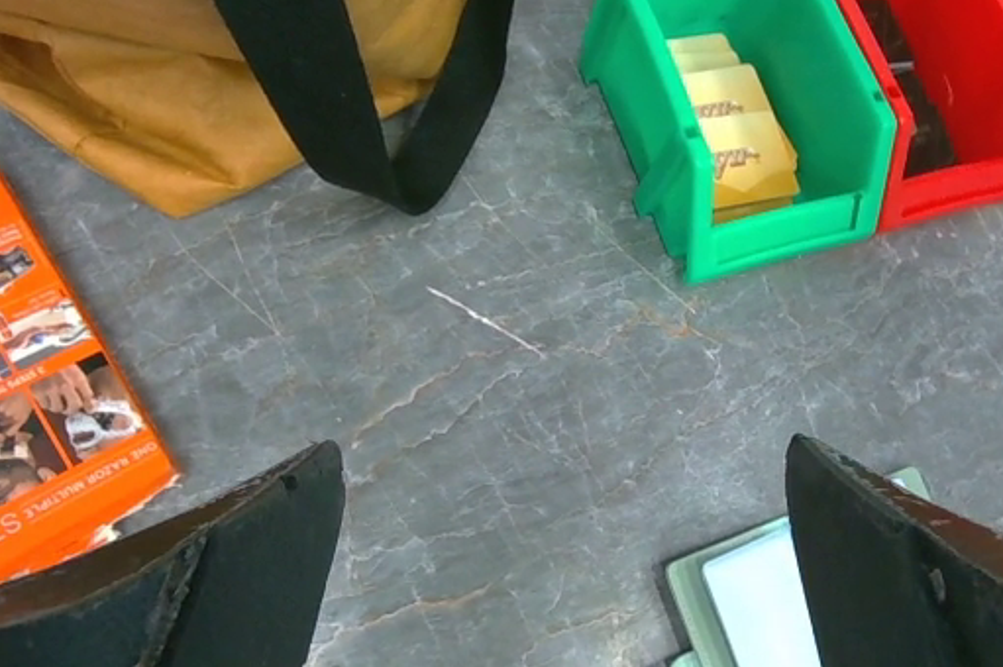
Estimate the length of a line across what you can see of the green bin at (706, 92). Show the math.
Physical size ≈ 13.0 cm
Edges: (619, 128), (850, 35)
Size in the image = √((850 − 619)² + (128 − 35)²) = 249 px
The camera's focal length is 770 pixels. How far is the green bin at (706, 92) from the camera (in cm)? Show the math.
Distance = focal length × physical size ÷ size in the image = 770 × 13.0 ÷ 249 = 40.2 cm
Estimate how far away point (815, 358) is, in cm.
43.0
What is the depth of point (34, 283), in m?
0.322
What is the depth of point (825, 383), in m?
0.426
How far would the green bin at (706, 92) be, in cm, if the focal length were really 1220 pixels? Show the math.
Distance = focal length × physical size ÷ size in the image = 1220 × 13.0 ÷ 249 = 63.7 cm
